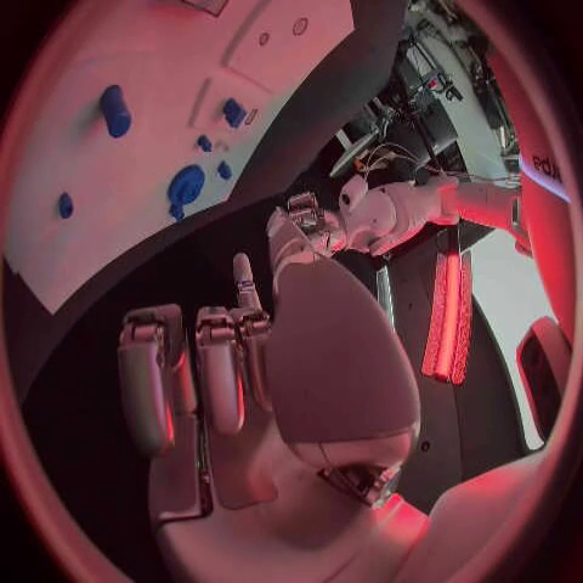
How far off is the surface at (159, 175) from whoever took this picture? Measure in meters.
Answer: Maybe 0.147 meters.
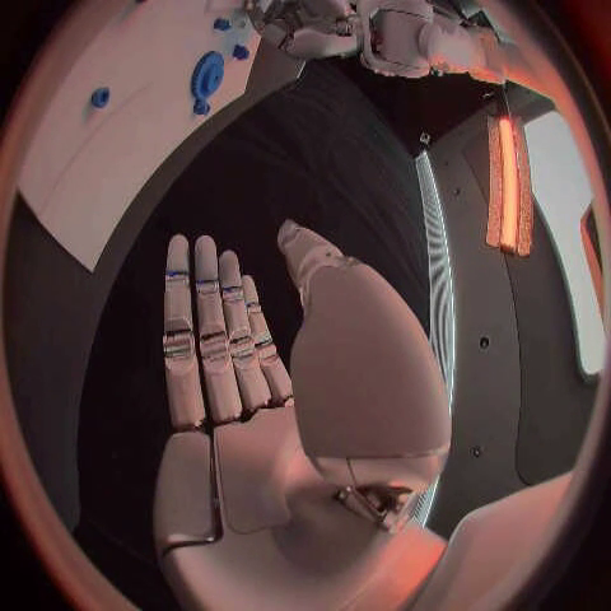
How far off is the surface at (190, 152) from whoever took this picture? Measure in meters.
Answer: Maybe 0.221 meters.
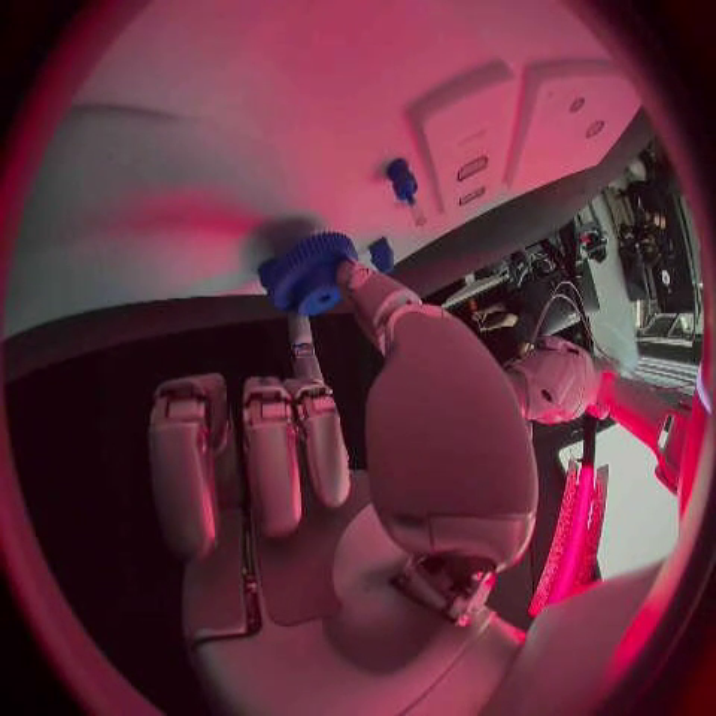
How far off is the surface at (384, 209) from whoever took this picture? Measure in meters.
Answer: Maybe 0.132 meters.
